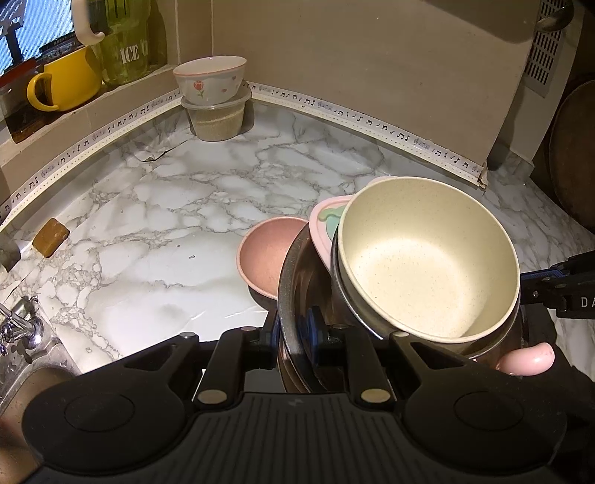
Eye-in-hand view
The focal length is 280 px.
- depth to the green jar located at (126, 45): 27 centimeters
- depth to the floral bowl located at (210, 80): 32 centimeters
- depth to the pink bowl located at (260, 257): 22 centimeters
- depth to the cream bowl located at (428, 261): 18 centimeters
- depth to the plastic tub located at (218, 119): 39 centimeters
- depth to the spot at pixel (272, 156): 40 centimeters
